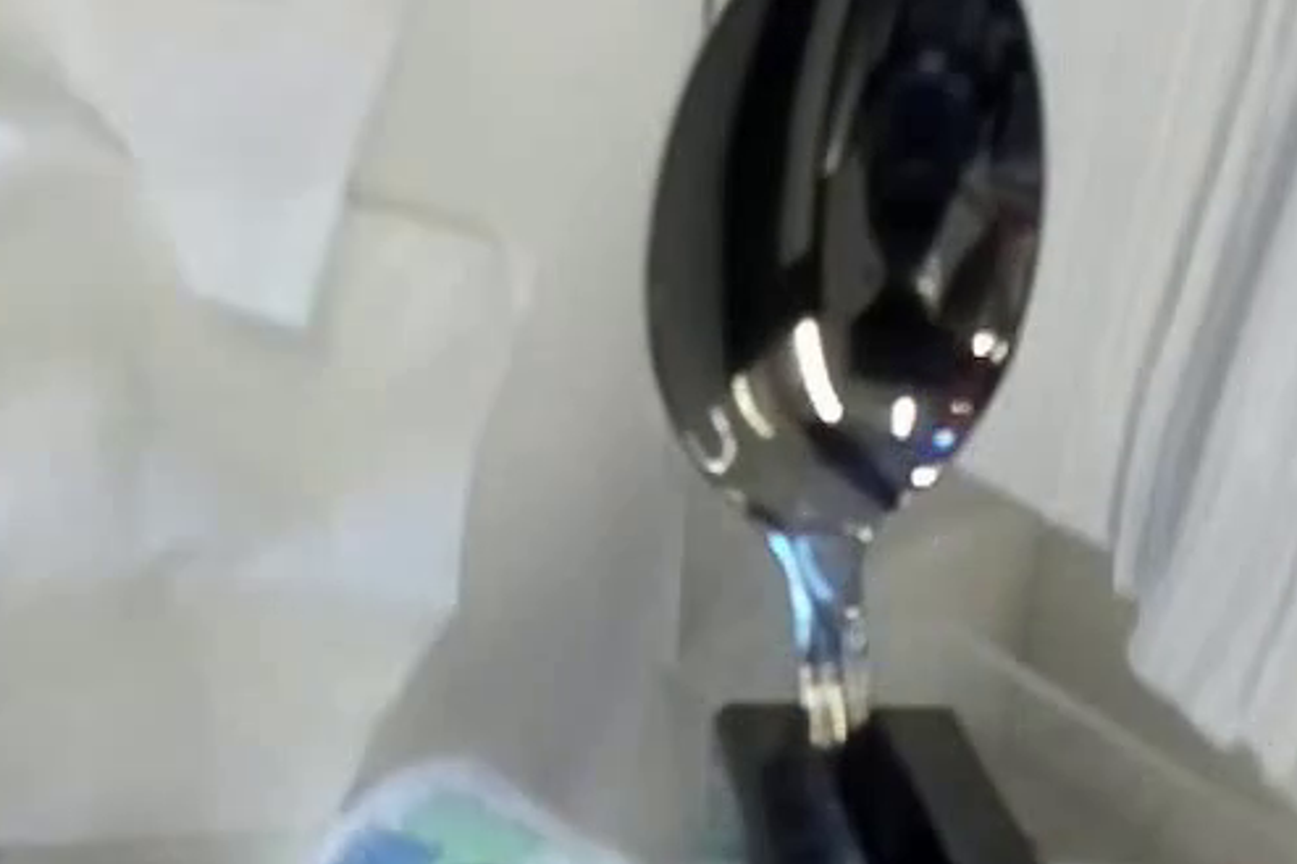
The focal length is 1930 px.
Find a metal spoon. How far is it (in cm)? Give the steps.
Position in the image: (849, 177)
Opposite edges: (648, 253), (1013, 344)
Size in the image = √((1013 - 648)² + (344 - 253)²) = 376 px
Physical size ≈ 3.3 cm
Distance from the camera = focal length × physical size / size in the image = 1930 × 3.3 / 376 = 16.9 cm
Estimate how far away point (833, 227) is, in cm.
16.1
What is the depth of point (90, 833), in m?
0.352
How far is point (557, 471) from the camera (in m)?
0.383
